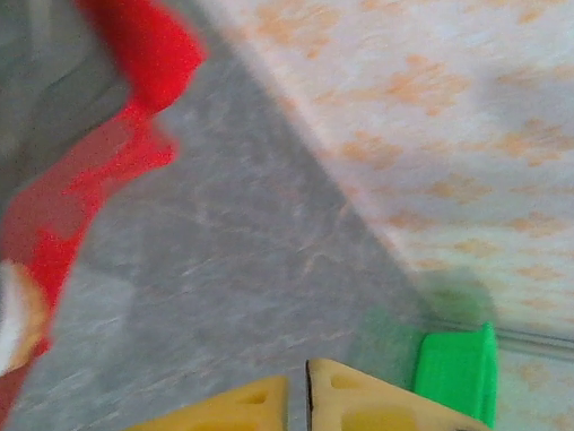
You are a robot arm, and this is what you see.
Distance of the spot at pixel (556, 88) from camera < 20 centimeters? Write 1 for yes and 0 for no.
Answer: 0
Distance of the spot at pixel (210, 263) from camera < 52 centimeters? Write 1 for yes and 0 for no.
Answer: 1
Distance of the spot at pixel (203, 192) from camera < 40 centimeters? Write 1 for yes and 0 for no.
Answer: 1
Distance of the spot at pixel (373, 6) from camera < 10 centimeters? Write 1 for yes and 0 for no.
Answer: 0
